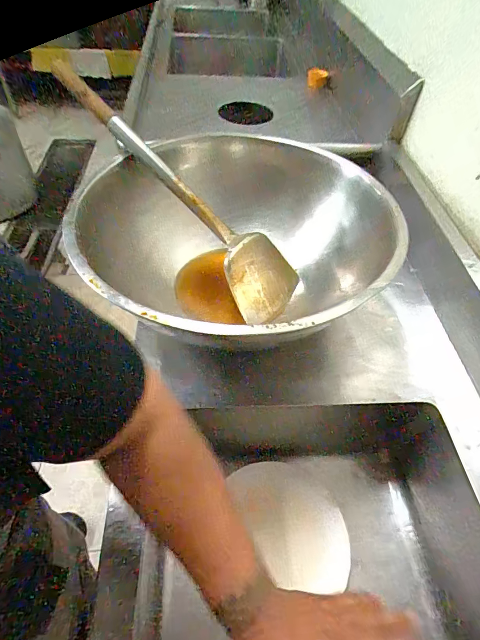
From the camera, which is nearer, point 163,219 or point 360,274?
point 360,274

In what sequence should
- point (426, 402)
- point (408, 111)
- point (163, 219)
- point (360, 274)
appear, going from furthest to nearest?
point (408, 111)
point (163, 219)
point (360, 274)
point (426, 402)

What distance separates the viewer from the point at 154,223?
31.02 inches

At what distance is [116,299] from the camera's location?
1.460 ft

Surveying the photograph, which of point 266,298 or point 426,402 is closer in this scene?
point 426,402

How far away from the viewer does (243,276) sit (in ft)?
2.176

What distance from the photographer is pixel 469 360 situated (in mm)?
699

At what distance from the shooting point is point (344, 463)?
719 mm

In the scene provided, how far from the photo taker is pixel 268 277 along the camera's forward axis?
27.18 inches

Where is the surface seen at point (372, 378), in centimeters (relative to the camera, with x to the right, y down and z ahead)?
(22.4, 9.9, 62.4)

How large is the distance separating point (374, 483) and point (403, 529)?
8.7 centimetres

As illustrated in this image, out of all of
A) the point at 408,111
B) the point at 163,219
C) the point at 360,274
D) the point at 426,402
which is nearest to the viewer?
the point at 426,402

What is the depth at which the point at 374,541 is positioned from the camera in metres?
0.658

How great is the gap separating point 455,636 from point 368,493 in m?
0.224

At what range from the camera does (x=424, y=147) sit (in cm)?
87.2

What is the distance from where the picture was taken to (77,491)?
42.66 inches

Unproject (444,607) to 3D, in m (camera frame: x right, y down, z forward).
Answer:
(0.330, 0.465, 0.595)

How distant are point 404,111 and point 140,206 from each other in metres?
0.660

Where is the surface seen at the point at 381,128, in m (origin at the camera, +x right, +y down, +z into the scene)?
(0.349, -0.472, 0.907)

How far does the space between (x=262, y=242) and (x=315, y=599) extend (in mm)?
531

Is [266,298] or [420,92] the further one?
[420,92]

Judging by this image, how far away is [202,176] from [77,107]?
277 millimetres

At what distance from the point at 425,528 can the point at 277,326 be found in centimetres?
52.8
